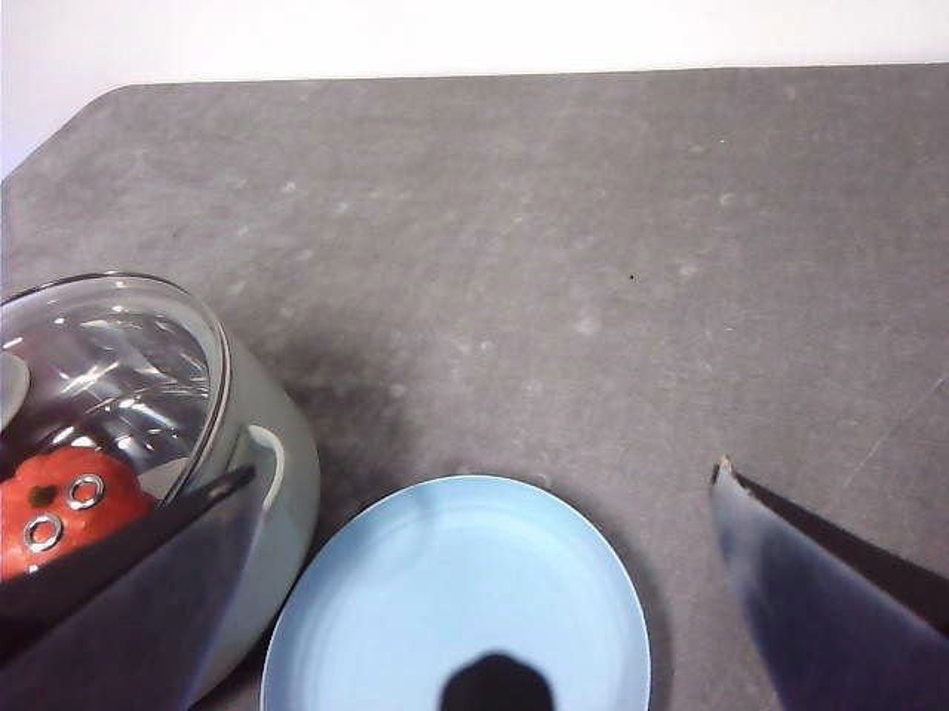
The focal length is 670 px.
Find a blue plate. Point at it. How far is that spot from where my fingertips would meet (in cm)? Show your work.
Where the fingertips would meet: at (485, 482), depth ≈ 13.4 cm
Blue plate: at (463, 569), depth ≈ 39.1 cm
Forward = object depth - fingertip depth = 39.1 - 13.4 = 25.7 cm
Right of the fingertips ≈ -1.3 cm
Down from the fingertips ≈ 10.1 cm
Distance = sqrt(forward^2 + right^2 + down^2) = sqrt(25.7^2 + (-1.3)^2 + 10.1^2) = 27.6 cm
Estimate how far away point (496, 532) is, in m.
0.397
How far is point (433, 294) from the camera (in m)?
0.542
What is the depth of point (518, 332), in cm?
49.7
